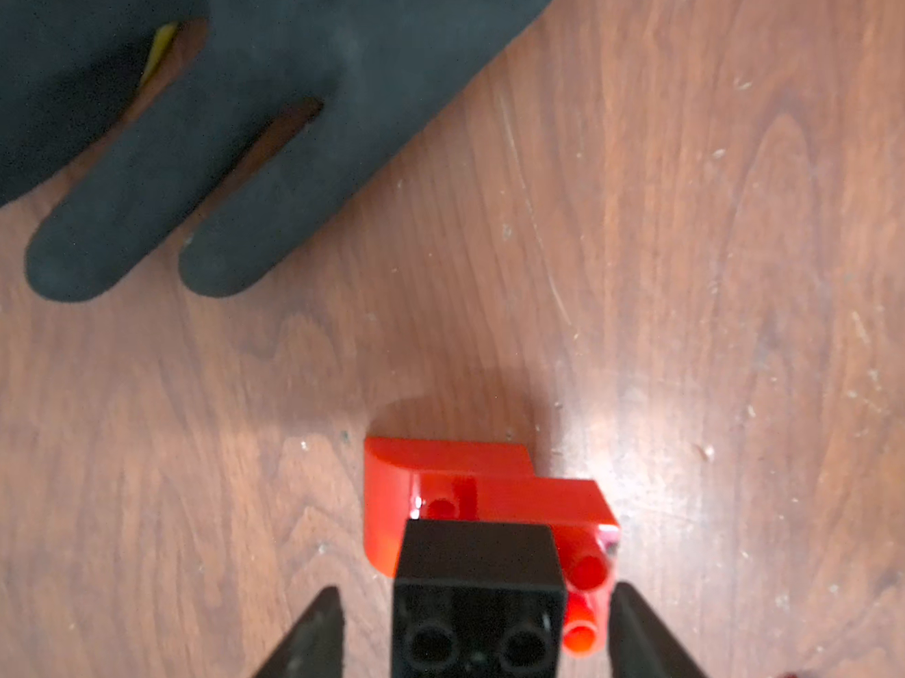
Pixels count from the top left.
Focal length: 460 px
The lateral and vertical move bringing the gripper in line with the glove seen at 359,11 is 2cm left and 10cm up.
Only counting the approach direction, the glove seen at 359,11 is forward of the fingertip plane by 5cm.
